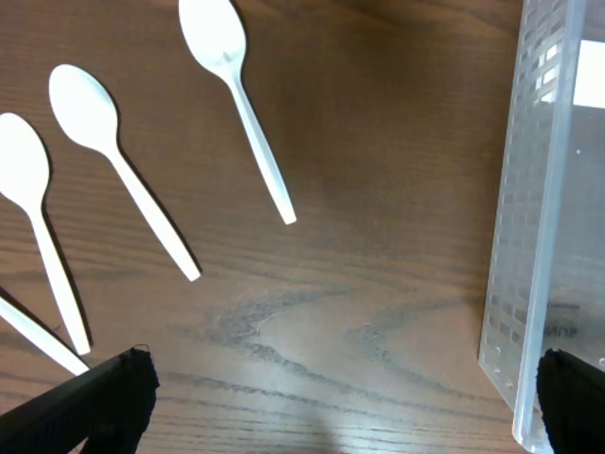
Report the depth value at the point at 289,22. Use cm.
Answer: That's 27.8 cm.
Report the depth value at the point at 319,149. Use cm.
Answer: That's 28.0 cm.
Report the depth value at the point at 280,47. Use cm.
Answer: That's 27.9 cm.
Report the depth value at the point at 179,20. Use cm.
Answer: That's 28.3 cm.
Report the depth value at the point at 295,419. Use cm.
Answer: That's 28.7 cm.
Report the depth value at the point at 270,302. Use cm.
Answer: That's 28.5 cm.
